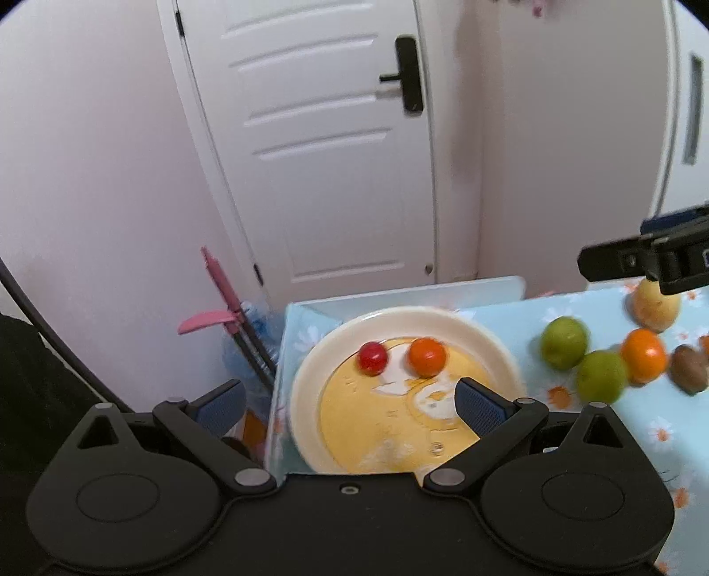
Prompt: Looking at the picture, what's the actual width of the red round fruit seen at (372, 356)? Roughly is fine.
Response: 3 cm

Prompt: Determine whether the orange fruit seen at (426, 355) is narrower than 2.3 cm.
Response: no

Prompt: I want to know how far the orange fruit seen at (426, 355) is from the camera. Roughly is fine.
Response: 29 cm

